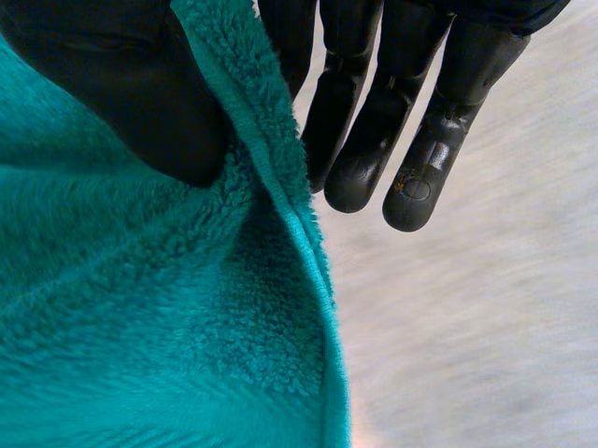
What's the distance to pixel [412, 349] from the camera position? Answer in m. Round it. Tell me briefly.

Seen from the camera, pixel [412, 349] lies at a depth of 0.58 metres.

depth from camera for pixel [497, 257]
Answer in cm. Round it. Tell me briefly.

The estimated depth of pixel [497, 257] from the camera is 52 centimetres.

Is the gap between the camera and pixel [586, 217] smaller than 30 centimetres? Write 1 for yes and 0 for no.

0

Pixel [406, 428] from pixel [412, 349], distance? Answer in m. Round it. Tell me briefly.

The 3D distance between pixel [406, 428] and pixel [412, 349] comes to 0.14 metres.

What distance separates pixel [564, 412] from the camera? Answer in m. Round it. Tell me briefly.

From the viewpoint of this photo, pixel [564, 412] is 0.51 metres away.

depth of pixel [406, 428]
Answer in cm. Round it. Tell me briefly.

Measured from the camera, pixel [406, 428] is 59 centimetres away.

